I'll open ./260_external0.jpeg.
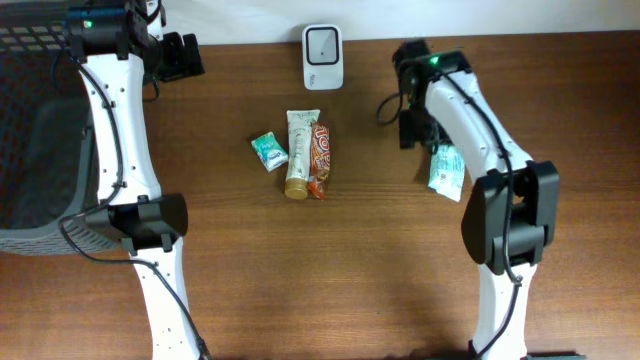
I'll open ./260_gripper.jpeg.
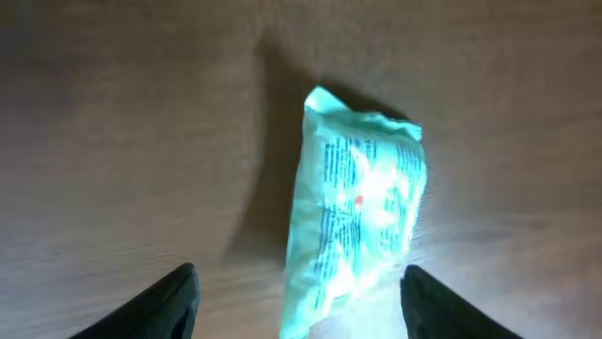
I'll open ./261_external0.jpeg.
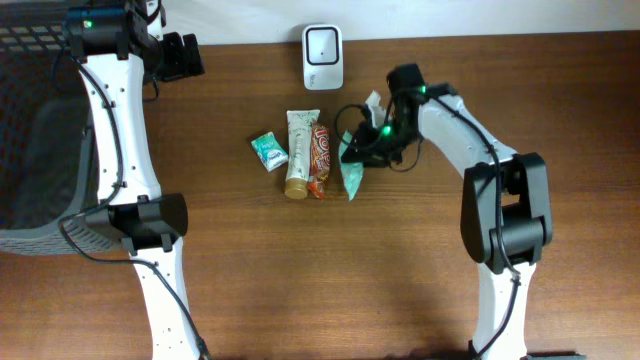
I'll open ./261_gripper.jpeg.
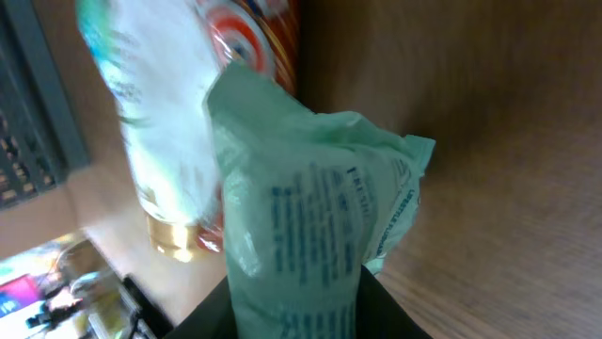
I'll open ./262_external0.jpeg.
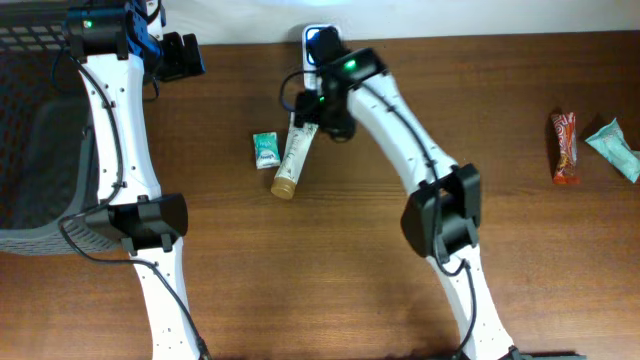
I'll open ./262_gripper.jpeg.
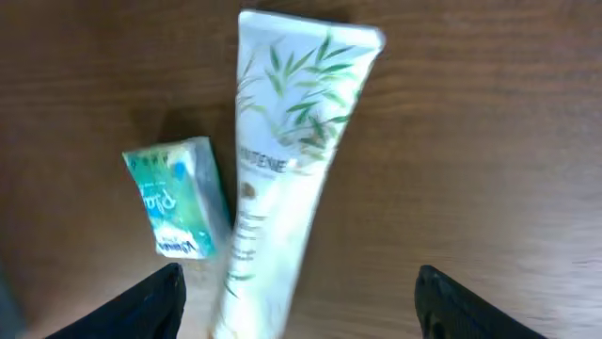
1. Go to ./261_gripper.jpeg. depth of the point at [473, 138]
Maybe 9 cm.
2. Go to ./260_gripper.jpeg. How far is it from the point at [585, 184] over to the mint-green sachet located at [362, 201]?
The distance is about 22 cm.
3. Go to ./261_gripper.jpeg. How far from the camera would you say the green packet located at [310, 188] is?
Close to 6 cm.
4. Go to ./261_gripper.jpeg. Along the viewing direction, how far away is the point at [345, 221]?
It's about 6 cm away.
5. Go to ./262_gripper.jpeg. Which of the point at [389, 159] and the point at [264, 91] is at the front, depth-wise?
The point at [264, 91].
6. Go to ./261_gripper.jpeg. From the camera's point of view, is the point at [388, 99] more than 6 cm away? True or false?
True
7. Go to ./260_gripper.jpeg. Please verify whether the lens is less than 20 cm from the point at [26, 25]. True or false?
True
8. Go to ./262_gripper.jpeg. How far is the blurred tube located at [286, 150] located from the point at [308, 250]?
Somewhere around 9 cm.
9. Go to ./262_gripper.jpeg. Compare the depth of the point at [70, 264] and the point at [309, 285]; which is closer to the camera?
The point at [309, 285] is closer.
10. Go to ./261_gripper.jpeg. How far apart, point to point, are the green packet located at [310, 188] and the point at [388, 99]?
Roughly 6 cm.
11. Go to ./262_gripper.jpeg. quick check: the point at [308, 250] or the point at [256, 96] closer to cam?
The point at [256, 96] is closer to the camera.
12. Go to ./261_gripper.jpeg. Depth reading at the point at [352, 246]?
Maybe 6 cm.
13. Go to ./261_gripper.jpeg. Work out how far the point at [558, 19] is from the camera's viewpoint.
It's about 7 cm away.
